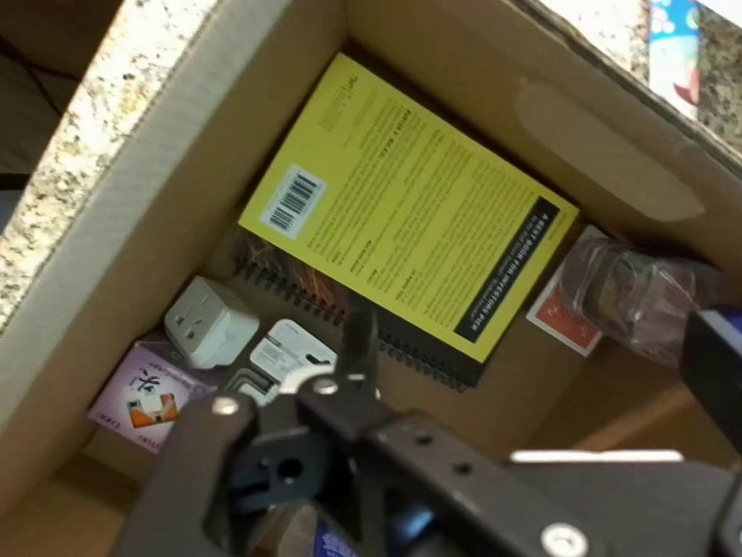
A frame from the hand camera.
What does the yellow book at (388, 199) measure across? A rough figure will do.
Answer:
Approximately 14 cm.
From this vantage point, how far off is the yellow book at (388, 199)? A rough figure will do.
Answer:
Approximately 41 cm.
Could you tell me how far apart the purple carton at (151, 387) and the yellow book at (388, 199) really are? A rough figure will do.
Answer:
Approximately 21 cm.
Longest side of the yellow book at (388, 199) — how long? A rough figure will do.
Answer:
Approximately 21 cm.
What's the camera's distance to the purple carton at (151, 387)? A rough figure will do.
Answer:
Approximately 38 cm.
